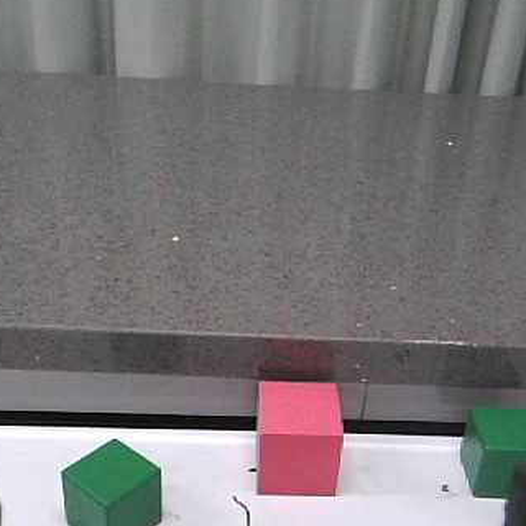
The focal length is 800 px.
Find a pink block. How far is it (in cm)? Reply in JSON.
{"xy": [299, 413], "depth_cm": 58.0}
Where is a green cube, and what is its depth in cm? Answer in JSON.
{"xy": [112, 487], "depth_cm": 52.7}
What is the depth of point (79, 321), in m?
0.605
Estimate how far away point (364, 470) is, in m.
0.622
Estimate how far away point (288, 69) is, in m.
1.139
